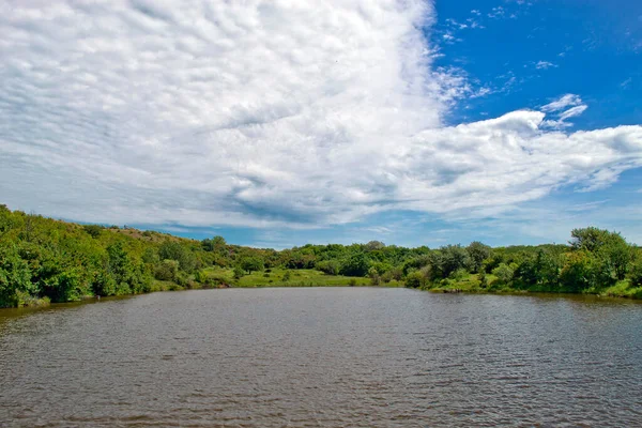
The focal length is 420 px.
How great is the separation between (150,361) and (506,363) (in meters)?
24.7

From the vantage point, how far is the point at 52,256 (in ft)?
244

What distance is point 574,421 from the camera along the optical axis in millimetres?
17984

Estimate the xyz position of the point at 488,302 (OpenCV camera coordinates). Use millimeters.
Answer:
(30005, 15818, 75000)

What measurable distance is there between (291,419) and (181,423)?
4.79 metres

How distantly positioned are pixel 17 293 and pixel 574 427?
249 feet

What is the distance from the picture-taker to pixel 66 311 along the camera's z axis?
60.9 metres

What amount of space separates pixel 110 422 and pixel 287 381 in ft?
31.2

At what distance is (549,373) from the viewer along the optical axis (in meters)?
25.3

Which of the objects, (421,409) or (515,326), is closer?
(421,409)

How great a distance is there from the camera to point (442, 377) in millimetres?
25094

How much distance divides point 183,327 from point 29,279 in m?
39.0

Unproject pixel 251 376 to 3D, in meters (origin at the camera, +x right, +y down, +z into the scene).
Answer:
(-4.23, 9.94, 25.66)

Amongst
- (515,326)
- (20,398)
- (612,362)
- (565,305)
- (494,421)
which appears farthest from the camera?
(565,305)

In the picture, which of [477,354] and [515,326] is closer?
[477,354]

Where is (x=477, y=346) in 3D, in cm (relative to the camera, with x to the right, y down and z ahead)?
(1271, 1071, 3394)

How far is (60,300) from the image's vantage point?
77125 millimetres

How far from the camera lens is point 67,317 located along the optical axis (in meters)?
54.3

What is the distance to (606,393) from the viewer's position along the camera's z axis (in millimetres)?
21594

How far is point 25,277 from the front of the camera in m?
66.4

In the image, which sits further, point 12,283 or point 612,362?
point 12,283

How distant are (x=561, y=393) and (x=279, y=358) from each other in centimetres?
1770

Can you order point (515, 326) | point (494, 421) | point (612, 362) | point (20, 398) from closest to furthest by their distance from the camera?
point (494, 421) → point (20, 398) → point (612, 362) → point (515, 326)
